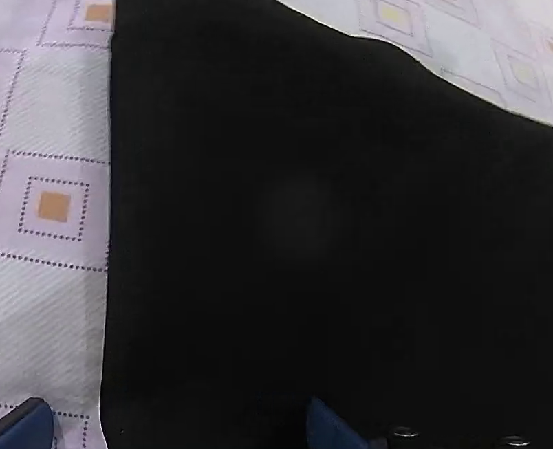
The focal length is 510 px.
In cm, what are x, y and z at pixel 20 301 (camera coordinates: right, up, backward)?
(-7.4, -2.1, -13.2)

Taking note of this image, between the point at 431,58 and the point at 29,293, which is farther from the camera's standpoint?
the point at 431,58

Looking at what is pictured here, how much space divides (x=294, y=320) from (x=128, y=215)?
0.193ft

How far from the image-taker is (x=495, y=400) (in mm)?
160

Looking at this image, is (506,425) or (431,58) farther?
(431,58)

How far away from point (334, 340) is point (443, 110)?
0.349 ft

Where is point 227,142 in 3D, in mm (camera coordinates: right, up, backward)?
(-15, 26, -160)

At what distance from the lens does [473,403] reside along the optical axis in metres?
0.157

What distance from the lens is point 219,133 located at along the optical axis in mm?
161

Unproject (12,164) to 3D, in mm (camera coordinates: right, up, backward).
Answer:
(-81, 21, -141)

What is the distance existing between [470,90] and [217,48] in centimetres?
12.0

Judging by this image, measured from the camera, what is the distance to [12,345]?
12.7 cm

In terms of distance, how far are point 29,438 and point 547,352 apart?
0.182m

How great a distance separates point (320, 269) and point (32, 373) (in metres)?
0.092

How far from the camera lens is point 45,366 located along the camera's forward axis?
129 mm

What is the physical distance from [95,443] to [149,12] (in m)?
0.149

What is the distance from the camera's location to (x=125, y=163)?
0.498ft

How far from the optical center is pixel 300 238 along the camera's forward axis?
0.156m

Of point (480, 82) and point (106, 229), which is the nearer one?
point (106, 229)

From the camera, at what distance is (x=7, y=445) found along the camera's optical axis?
9.0 cm

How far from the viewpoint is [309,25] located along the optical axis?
0.190 metres
